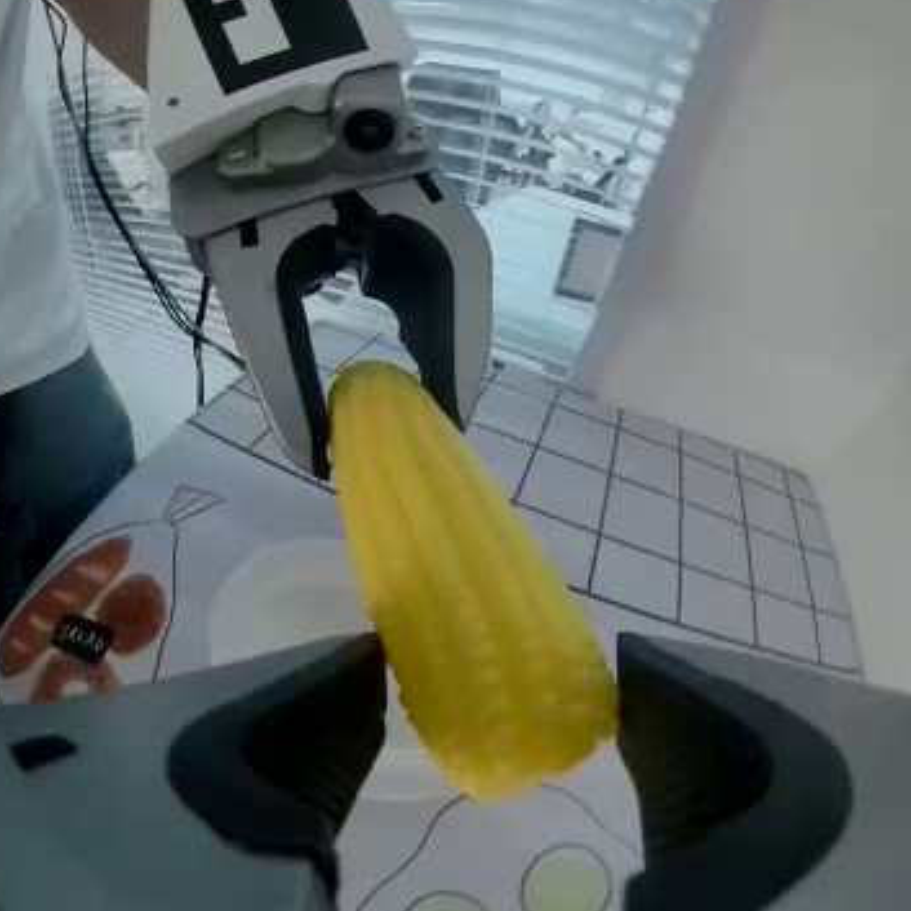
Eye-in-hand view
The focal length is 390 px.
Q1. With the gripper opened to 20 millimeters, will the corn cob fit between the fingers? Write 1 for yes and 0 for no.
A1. 0

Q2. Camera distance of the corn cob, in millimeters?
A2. 71

